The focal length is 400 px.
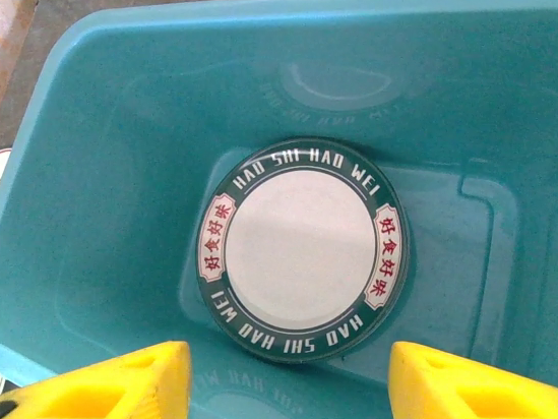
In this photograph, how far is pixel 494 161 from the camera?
285 mm

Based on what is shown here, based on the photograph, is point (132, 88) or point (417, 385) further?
point (132, 88)

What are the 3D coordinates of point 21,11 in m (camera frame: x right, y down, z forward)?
(-0.441, -0.339, 0.689)

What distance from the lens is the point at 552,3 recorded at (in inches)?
5.81

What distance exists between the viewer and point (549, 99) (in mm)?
189

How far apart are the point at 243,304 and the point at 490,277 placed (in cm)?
19.4

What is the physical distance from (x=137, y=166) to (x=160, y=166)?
0.94 inches

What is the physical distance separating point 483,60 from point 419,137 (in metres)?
0.101

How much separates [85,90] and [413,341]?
0.303 metres

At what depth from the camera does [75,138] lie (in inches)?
11.18

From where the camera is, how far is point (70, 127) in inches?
11.00

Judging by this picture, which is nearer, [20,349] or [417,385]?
[417,385]

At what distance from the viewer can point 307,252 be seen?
0.330 meters

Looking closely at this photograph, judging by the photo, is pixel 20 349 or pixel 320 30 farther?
pixel 20 349

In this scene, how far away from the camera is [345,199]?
324 millimetres

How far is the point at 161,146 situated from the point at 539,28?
28.0 centimetres

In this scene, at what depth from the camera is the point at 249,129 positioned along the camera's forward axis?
1.181ft

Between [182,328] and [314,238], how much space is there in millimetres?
149

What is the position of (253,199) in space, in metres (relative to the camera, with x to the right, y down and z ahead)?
(-0.022, -0.009, 0.356)

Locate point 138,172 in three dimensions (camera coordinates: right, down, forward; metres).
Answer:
(-0.117, -0.031, 0.335)

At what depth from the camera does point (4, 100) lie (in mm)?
608

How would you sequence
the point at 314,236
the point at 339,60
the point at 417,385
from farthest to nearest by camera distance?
1. the point at 314,236
2. the point at 339,60
3. the point at 417,385

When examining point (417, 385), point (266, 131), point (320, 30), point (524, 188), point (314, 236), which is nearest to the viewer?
point (417, 385)
